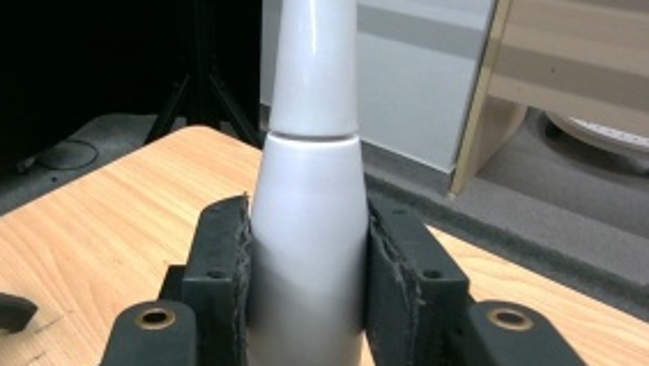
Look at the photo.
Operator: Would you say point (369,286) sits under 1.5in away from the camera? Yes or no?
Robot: No.
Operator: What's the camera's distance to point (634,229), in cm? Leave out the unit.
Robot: 146.3
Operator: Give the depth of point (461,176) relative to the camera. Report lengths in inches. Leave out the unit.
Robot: 59.1
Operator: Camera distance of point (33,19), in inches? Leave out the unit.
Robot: 51.2
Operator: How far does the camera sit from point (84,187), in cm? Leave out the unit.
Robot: 46.2
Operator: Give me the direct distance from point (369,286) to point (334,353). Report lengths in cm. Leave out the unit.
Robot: 1.4
